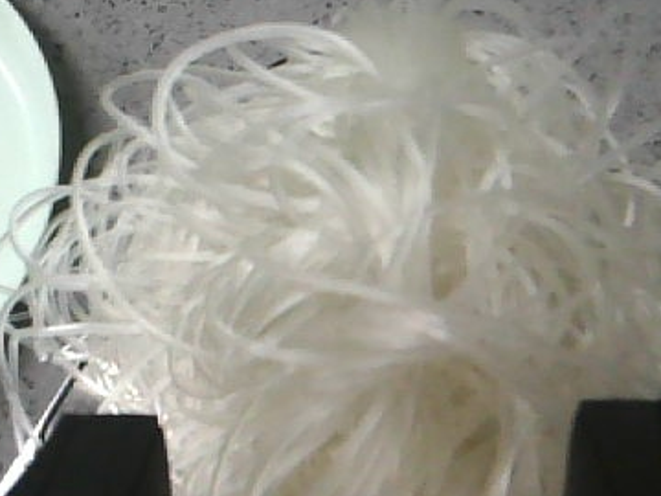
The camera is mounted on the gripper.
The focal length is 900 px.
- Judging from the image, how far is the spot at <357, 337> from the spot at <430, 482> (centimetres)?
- 2.9 centimetres
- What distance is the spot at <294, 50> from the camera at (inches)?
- 5.9 inches
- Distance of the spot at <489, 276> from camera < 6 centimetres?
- nope
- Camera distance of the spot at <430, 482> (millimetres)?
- 145 millimetres
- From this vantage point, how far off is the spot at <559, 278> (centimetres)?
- 16.0 centimetres
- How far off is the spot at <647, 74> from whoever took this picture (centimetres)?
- 29.3 centimetres
